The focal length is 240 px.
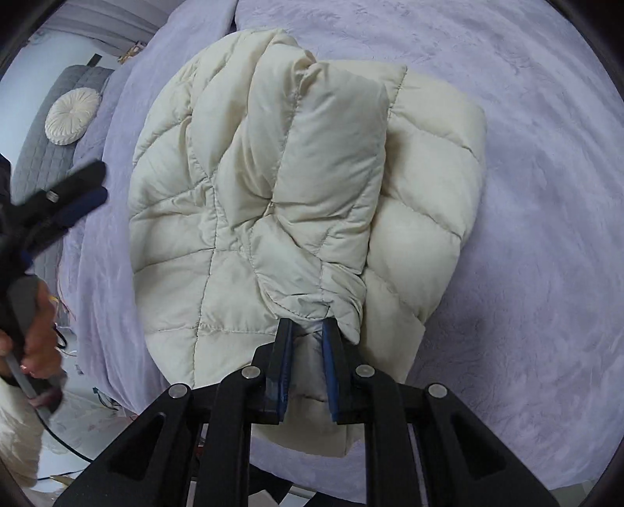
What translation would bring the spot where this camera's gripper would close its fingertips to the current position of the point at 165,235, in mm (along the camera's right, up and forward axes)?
(-100, 57, 15)

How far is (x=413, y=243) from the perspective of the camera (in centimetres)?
10.3

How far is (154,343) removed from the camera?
13.5cm

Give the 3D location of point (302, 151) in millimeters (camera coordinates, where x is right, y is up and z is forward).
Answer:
(-2, 49, 94)

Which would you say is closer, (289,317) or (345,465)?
(289,317)

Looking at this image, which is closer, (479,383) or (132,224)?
(479,383)

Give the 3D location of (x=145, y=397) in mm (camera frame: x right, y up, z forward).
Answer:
(-266, -220, 282)

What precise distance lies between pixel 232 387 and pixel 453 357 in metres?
0.133

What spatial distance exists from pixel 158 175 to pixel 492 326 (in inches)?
9.67

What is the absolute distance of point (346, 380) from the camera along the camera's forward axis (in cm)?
7.3

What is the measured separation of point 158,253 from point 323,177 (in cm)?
12.5

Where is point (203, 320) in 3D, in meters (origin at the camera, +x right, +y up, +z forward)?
(-0.059, -0.032, 0.126)

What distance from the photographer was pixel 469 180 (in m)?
0.098

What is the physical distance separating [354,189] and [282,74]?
0.205 feet

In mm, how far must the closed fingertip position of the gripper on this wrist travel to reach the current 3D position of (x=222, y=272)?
60

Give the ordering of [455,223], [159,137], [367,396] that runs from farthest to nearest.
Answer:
[159,137]
[455,223]
[367,396]

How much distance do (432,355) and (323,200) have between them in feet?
0.385

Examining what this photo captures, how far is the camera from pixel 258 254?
119 mm

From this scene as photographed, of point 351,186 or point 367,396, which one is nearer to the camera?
point 367,396

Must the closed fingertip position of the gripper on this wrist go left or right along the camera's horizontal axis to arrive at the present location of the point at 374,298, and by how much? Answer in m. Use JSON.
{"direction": "right", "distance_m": 0.031}

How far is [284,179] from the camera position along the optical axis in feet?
0.338

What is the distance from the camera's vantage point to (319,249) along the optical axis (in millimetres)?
109

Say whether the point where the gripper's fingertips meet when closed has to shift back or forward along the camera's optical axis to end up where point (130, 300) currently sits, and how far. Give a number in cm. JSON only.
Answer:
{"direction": "forward", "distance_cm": 17.0}

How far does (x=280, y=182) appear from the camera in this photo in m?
0.105

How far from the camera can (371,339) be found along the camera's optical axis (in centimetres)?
10.4

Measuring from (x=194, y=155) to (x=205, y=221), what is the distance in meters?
0.044

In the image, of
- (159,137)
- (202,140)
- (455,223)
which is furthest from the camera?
(159,137)
